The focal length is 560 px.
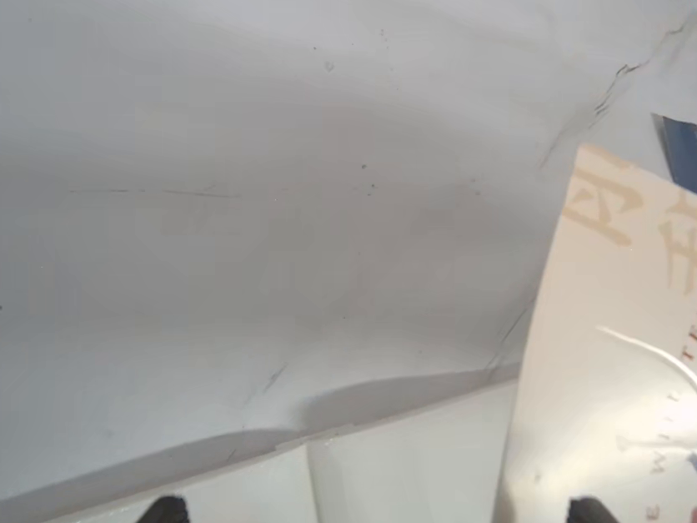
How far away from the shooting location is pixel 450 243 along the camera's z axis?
0.294 m

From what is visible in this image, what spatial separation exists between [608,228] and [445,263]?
0.591ft

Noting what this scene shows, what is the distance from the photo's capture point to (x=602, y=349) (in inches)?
4.33

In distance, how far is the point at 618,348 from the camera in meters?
0.111

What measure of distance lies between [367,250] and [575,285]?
0.523ft

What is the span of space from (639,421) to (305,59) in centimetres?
21.6

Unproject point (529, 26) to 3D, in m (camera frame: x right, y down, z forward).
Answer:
(0.136, -0.165, 0.398)

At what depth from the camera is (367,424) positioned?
23.4 centimetres

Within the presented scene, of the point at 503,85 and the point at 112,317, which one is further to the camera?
the point at 503,85

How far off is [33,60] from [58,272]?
73mm

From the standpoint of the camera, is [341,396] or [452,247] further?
[452,247]

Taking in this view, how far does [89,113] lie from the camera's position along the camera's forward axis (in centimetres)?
21.1

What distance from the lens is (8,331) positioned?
18.2cm

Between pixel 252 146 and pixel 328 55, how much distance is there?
0.233 ft

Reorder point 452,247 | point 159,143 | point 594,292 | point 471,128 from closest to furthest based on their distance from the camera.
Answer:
point 594,292 → point 159,143 → point 452,247 → point 471,128

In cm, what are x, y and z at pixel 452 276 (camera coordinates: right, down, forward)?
(5.5, 0.6, 28.9)

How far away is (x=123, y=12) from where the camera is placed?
22.7 centimetres

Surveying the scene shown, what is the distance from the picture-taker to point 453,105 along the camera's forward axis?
0.325 meters

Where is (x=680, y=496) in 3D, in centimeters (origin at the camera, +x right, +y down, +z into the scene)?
(7.1, 4.7, 11.8)

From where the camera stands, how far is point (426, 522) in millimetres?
236

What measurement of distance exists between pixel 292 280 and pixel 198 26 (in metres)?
0.112

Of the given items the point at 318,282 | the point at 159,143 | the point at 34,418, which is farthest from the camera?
the point at 318,282
